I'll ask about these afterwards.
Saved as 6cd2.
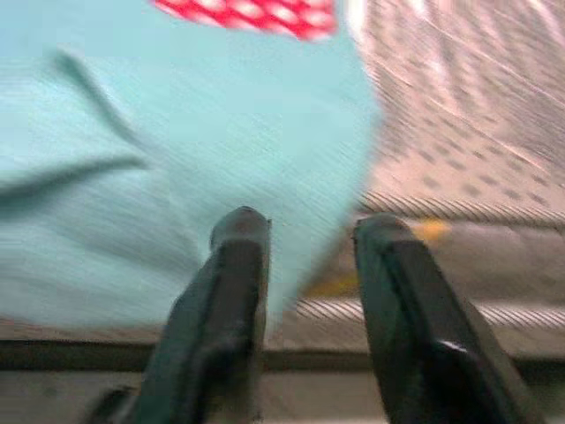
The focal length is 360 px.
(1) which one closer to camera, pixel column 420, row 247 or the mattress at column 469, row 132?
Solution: pixel column 420, row 247
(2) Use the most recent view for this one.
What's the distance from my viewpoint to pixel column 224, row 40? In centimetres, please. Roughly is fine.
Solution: 22
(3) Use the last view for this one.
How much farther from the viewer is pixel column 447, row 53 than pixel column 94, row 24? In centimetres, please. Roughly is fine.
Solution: 8
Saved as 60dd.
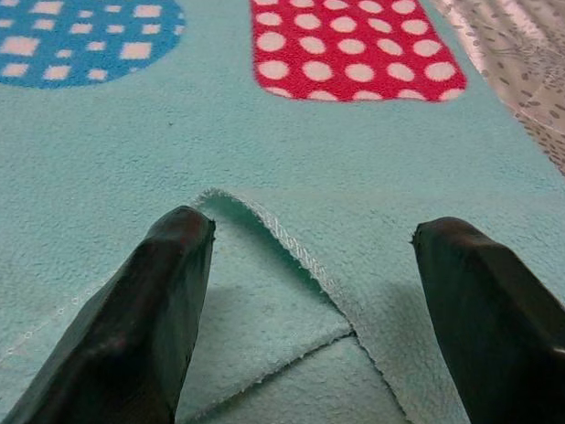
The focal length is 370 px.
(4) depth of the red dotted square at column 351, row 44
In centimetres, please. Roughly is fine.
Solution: 23
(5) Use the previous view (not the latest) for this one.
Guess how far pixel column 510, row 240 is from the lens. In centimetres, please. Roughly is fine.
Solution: 19
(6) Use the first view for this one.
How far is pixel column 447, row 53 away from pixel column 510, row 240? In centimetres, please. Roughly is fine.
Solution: 17
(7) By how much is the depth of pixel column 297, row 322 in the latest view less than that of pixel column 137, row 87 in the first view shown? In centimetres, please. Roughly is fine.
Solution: 6
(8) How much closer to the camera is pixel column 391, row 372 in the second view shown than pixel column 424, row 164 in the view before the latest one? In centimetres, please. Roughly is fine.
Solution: 9
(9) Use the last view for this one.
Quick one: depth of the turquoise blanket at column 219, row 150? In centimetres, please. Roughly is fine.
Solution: 16
